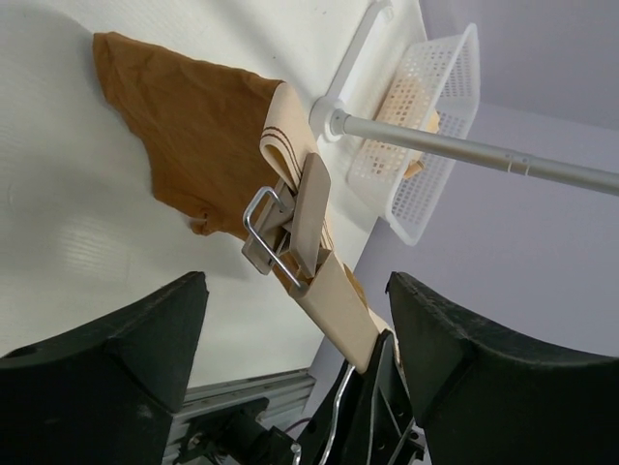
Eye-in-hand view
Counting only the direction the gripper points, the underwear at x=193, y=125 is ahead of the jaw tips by 4.5 in.
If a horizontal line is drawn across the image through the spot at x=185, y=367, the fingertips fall above it.
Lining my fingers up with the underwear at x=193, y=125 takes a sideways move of 2.6 in to the left.
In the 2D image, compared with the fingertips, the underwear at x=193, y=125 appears higher.
